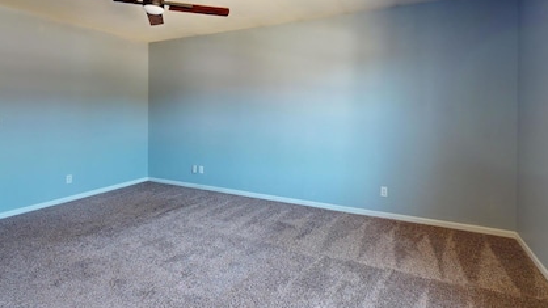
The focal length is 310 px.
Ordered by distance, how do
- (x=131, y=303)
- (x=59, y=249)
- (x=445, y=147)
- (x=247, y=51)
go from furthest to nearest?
(x=247, y=51) → (x=445, y=147) → (x=59, y=249) → (x=131, y=303)

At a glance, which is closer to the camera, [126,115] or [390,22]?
[390,22]

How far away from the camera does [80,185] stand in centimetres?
460

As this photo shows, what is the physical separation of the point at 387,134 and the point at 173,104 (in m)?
3.57

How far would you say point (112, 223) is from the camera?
11.7ft

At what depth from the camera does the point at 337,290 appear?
2264 mm

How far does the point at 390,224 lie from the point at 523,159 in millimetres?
1454

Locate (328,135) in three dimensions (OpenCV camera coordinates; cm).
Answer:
(72, -26, 408)

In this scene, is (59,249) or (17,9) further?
(17,9)

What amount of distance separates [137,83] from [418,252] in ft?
16.2

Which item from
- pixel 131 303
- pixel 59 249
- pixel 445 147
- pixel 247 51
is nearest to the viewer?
pixel 131 303

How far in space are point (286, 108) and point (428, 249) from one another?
2428mm

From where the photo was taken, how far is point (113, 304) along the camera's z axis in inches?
80.6

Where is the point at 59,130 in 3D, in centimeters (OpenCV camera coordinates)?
(-301, -34, 424)

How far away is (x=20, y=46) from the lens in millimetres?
3693

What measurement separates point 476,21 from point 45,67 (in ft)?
17.3

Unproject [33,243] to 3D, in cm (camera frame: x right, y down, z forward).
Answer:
(-232, 85, 297)

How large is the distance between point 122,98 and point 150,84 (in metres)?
0.60

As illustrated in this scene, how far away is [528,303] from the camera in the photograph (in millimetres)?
2098

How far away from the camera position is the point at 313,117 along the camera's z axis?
414 cm

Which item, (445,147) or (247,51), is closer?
(445,147)

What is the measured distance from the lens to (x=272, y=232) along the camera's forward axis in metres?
3.34

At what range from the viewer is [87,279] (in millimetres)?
2341
